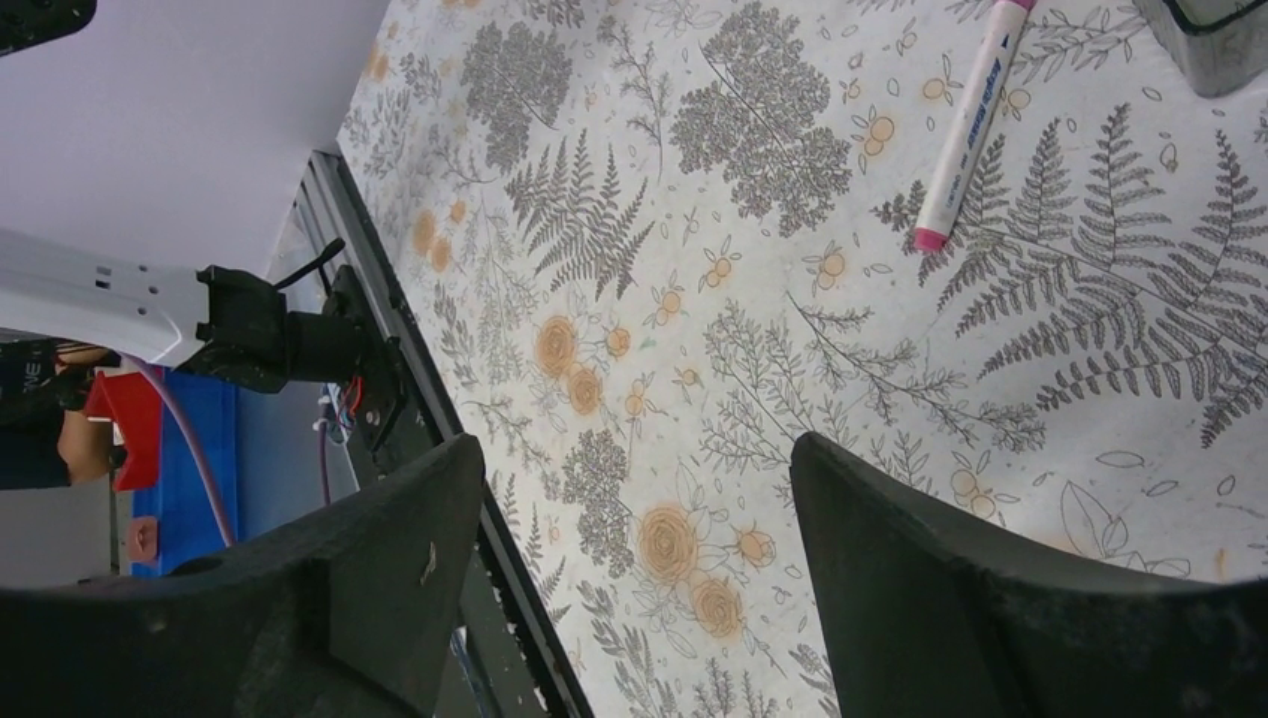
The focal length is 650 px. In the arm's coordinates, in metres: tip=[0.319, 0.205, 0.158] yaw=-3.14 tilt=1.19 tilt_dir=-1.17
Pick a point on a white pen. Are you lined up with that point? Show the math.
White pen: pixel (966, 138)
Going straight down, the gripper lands at: (904, 452)
Offset right in the image ~ 0.036 m
Offset up in the image ~ 0.116 m
Image right, in the arm's axes = (cos(yaw), sin(yaw)) = (cos(-3.14), sin(-3.14)) = (-1.000, -0.002)
Image up, in the arm's axes = (-sin(yaw), cos(yaw)) = (0.002, -1.000)
Move = offset right * image right + offset up * image up = 0.036 * (-1.000, -0.002) + 0.116 * (0.002, -1.000) = (-0.036, -0.116) m
Goal = tip + move = (0.319, 0.205) + (-0.036, -0.116) = (0.283, 0.089) m
Distance to move = sqrt((-0.036)**2 + (-0.116)**2) = 0.121 m
Lined up (within 0.02 m)? 0.121 >= 0.02, so no
